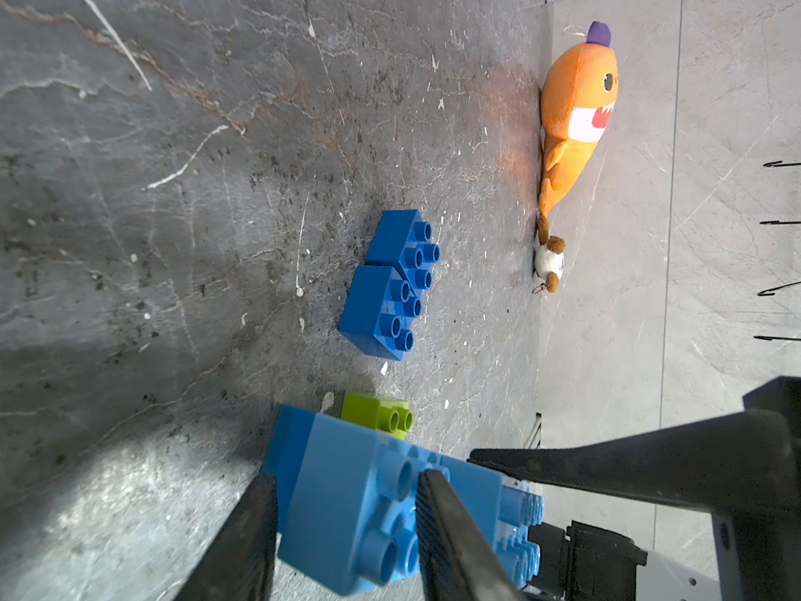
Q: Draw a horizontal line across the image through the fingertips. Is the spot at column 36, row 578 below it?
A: Yes.
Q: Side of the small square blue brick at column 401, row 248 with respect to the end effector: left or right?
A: For the small square blue brick at column 401, row 248, it's right.
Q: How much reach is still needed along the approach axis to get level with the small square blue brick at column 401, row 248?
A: Approx. 10.8 centimeters.
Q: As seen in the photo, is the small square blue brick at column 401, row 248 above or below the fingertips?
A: The small square blue brick at column 401, row 248 appears above the fingertips in the photo.
